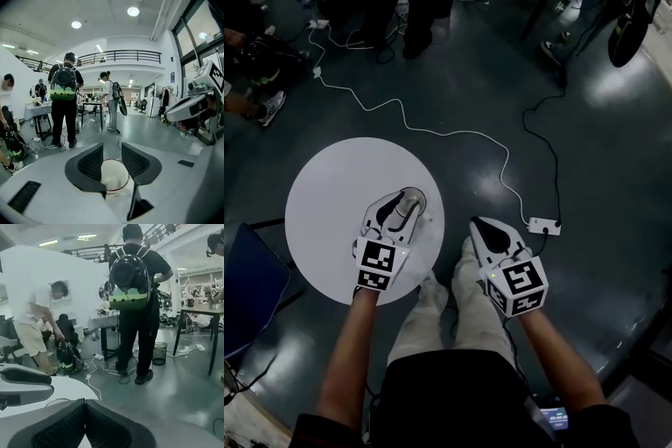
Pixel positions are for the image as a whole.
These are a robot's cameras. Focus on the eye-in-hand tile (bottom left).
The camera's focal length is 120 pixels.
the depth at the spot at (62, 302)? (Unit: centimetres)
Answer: Maybe 398.9 centimetres.
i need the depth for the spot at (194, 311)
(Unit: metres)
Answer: Maybe 1.515 metres.
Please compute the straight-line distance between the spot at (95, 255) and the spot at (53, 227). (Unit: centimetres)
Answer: 296.8 centimetres or so.
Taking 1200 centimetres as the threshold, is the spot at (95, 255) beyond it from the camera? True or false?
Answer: false
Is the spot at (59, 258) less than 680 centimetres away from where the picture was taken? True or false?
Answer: true
